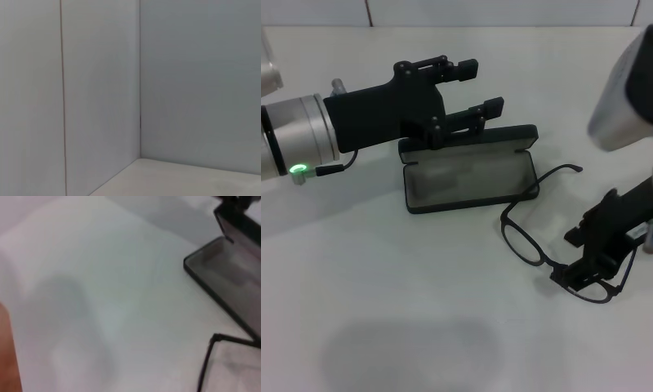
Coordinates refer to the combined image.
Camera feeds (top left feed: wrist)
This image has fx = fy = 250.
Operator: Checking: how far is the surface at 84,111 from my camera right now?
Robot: 560 mm
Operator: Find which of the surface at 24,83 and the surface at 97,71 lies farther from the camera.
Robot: the surface at 97,71
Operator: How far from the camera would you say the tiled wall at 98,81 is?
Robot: 610 mm
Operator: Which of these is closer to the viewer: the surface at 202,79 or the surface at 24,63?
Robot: the surface at 24,63
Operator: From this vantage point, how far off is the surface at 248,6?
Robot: 666 mm
